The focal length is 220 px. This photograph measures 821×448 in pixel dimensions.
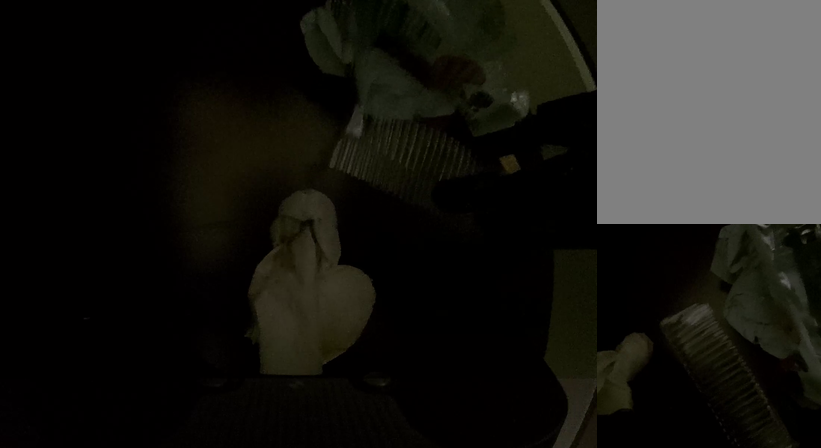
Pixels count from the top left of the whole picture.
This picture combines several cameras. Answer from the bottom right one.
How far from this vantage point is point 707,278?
0.228 meters

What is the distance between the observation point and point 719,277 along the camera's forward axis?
22.3cm

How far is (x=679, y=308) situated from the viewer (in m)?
0.230

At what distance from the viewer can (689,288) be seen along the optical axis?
231 mm
